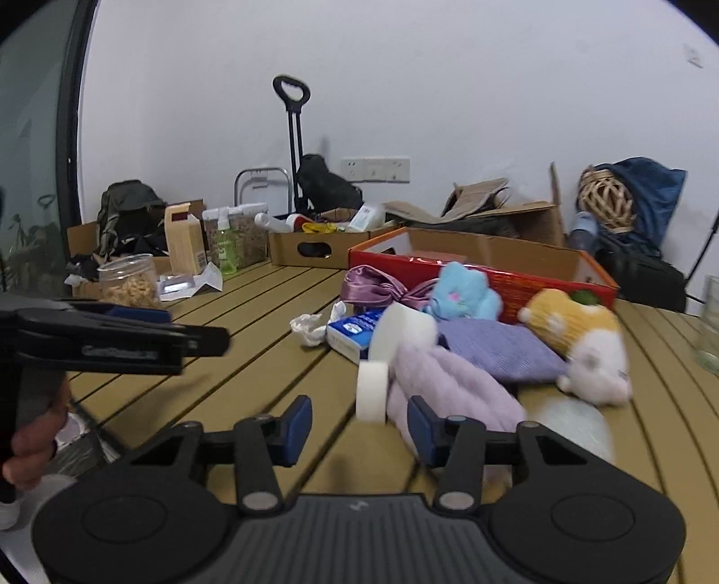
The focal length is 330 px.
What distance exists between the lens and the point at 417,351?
0.216 m

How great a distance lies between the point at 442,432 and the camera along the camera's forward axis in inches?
3.79

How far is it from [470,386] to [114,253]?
1.226 meters

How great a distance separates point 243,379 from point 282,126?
1216 millimetres

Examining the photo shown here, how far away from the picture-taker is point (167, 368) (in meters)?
0.140

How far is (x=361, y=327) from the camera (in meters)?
0.308

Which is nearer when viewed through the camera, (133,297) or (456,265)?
(456,265)

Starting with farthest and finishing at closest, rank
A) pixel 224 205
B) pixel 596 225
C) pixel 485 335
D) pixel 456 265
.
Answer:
pixel 224 205
pixel 596 225
pixel 456 265
pixel 485 335

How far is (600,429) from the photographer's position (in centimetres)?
19.5

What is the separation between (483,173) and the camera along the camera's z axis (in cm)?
96.1

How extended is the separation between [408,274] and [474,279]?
90mm

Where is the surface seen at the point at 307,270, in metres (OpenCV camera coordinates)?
(-0.097, -0.100, 0.604)

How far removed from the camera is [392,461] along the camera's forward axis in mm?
194

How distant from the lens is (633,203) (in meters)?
0.654

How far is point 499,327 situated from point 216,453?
0.250 m

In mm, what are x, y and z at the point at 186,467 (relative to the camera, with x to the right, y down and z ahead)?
(-38, 31, 61)

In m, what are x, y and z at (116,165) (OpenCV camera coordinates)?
(-1.343, -0.880, 1.317)

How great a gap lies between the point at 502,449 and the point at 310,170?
3.341 ft

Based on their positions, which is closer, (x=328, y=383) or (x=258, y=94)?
(x=328, y=383)

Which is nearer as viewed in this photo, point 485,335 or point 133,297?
point 485,335

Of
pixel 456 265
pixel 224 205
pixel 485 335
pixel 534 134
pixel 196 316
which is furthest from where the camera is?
pixel 224 205

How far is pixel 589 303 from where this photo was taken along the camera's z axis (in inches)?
11.75

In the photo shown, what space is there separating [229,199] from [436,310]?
1.346 metres
